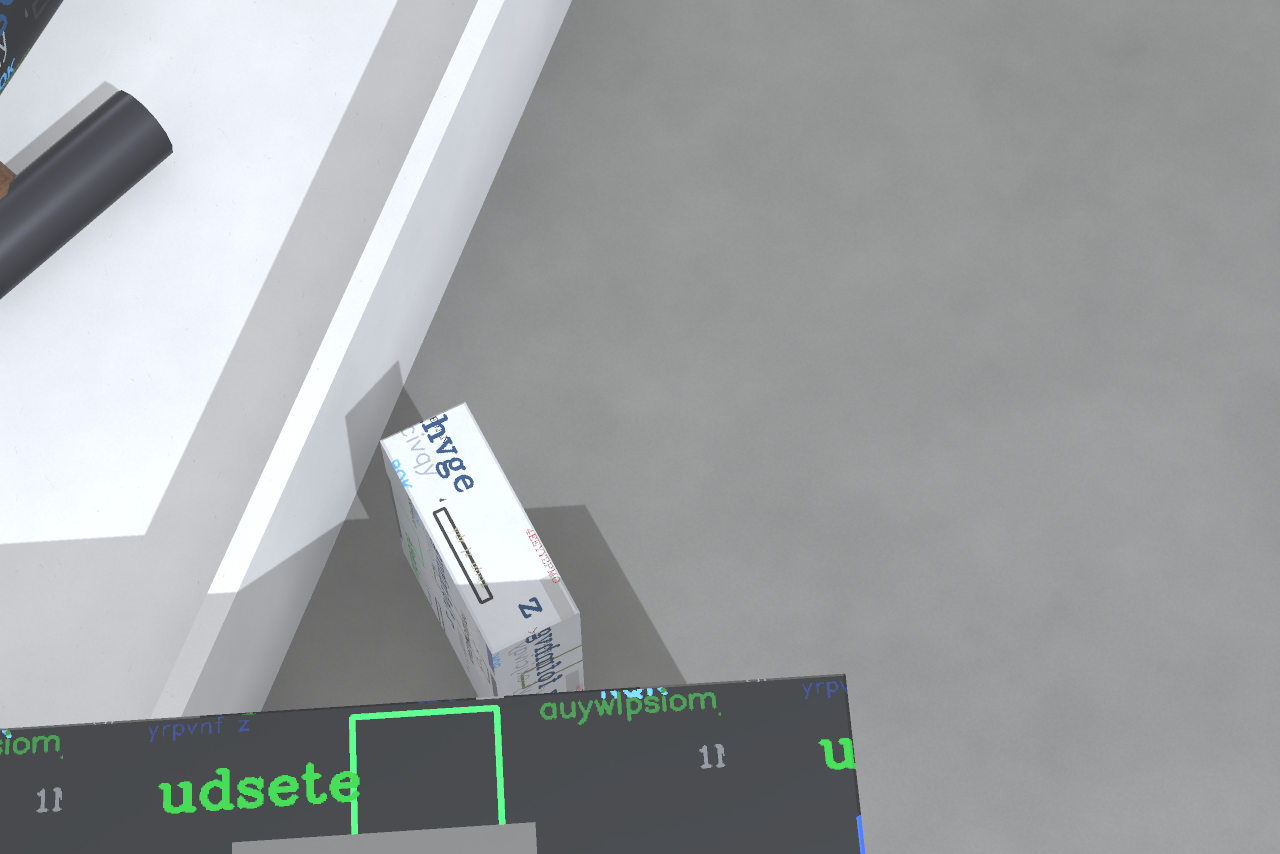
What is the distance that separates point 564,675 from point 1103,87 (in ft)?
0.96

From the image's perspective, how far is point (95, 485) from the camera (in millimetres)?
809

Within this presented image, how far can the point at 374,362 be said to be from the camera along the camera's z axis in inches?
30.87

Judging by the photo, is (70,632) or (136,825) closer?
(136,825)

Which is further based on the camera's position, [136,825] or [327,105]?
[327,105]

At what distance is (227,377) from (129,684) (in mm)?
107

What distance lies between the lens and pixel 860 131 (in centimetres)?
87.0

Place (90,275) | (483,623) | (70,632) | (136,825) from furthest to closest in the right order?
(90,275) > (70,632) > (483,623) > (136,825)

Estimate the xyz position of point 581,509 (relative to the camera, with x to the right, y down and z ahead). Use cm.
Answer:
(-1.8, 2.6, 80.9)

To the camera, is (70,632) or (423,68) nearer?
(70,632)

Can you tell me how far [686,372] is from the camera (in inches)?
32.68

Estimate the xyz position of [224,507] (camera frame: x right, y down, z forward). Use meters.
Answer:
(-0.130, 0.025, 0.806)

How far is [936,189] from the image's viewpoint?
33.86 inches

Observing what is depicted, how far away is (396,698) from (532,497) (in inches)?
3.07

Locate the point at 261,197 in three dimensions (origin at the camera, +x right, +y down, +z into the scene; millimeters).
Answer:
(-126, -76, 855)

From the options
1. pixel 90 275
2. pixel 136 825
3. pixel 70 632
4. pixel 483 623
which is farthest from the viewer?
pixel 90 275

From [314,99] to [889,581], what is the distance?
0.26 metres

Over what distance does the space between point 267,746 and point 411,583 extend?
0.696 ft

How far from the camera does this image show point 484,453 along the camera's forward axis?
0.73m

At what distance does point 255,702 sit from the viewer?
0.77 m

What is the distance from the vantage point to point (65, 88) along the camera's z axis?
874mm

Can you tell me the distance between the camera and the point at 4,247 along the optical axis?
2.689 feet

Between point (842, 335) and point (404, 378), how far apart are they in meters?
0.14
